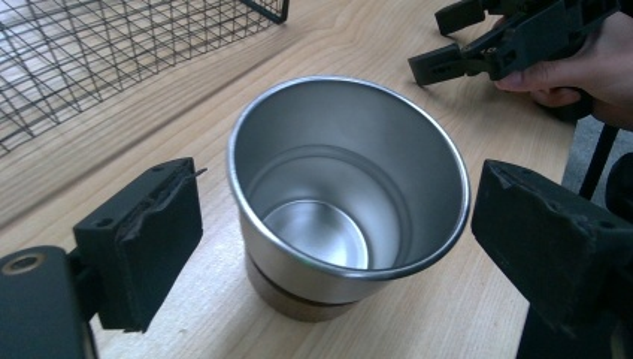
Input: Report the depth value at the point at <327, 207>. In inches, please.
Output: 7.0 in, roughly.
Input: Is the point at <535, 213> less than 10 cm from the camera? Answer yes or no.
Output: yes
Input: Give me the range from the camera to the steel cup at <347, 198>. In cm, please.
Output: Its depth is about 16.9 cm.
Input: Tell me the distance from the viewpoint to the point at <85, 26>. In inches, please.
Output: The depth is 9.3 in.
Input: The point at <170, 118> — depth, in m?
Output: 0.206 m, roughly.
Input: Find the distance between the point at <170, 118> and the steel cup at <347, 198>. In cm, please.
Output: The distance is about 12.4 cm.
